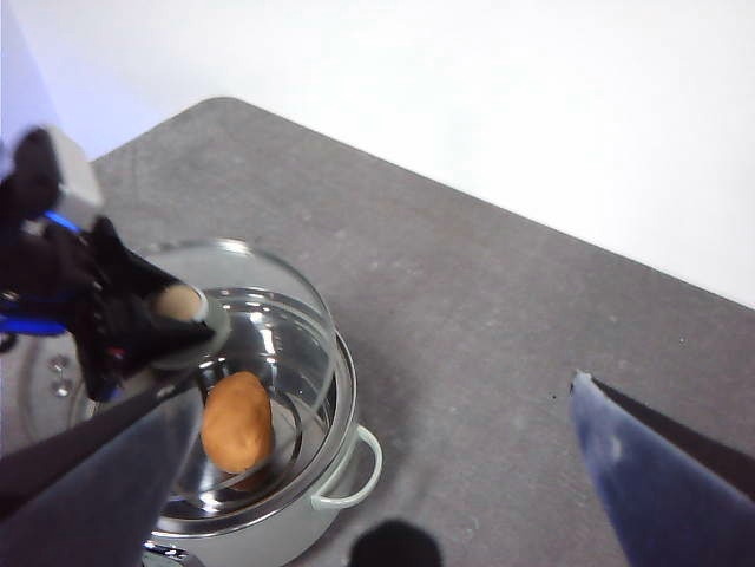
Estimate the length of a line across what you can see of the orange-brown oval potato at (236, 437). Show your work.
True size ≈ 8.7 cm
Edge pixels: (233, 375), (238, 472)
Apparent size = √((238 − 233)² + (472 − 375)²) = 97 px
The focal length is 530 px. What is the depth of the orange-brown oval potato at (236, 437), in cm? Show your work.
Depth = focal length × true size / apparent size = 530 × 8.7 / 97 = 47.5 cm
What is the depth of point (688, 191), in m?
0.692
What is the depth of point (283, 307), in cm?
51.9
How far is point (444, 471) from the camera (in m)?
0.559
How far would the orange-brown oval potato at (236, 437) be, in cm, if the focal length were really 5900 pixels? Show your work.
Depth = focal length × true size / apparent size = 5900 × 8.7 / 97 = 529.2 cm
